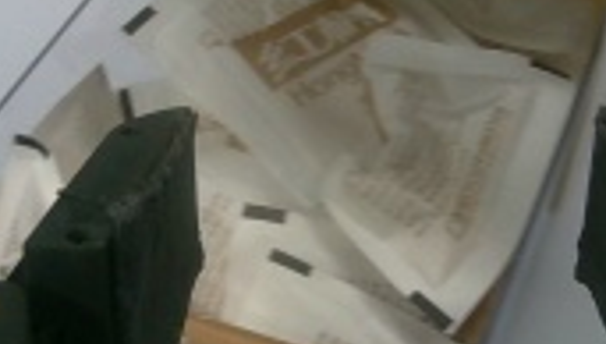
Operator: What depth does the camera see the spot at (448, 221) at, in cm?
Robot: 16.2 cm.
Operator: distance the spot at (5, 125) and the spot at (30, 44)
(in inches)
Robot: 1.7 in.
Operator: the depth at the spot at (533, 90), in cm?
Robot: 16.9 cm.
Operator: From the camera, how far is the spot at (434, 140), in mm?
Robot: 170 mm.
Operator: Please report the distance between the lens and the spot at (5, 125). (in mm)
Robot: 274 mm.
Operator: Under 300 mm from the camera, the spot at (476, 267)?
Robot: Yes.
